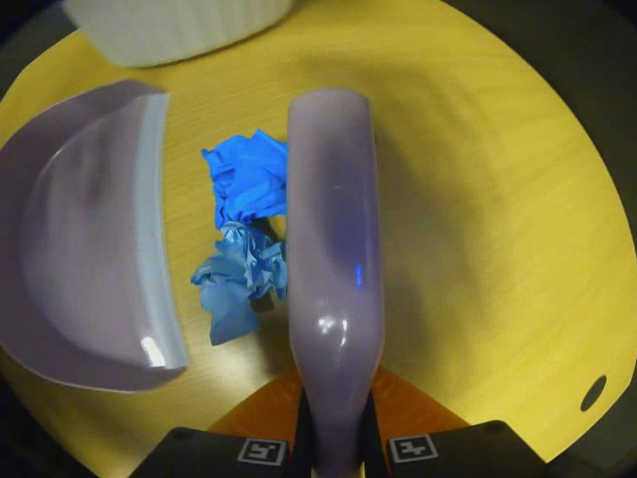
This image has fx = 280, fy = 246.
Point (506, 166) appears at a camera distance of 21 cm.
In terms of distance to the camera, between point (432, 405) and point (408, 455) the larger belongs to point (432, 405).
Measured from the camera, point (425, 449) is 5 cm away.
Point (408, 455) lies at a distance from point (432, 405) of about 4 cm.
